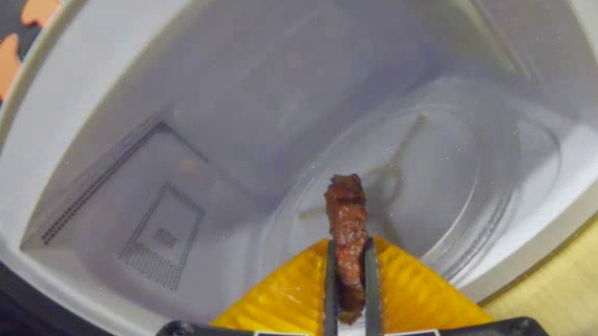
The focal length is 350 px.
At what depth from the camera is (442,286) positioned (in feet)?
0.339

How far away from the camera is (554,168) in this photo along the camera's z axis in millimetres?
146

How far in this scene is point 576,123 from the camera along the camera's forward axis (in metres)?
0.147

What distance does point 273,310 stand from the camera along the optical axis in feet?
0.319

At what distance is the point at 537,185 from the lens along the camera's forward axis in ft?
0.492

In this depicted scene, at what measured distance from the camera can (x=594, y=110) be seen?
0.129 m

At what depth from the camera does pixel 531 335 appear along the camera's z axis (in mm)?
60

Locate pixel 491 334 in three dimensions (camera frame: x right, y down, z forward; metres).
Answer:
(0.046, 0.051, 0.066)

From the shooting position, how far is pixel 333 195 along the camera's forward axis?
0.152 metres

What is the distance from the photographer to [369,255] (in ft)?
0.417
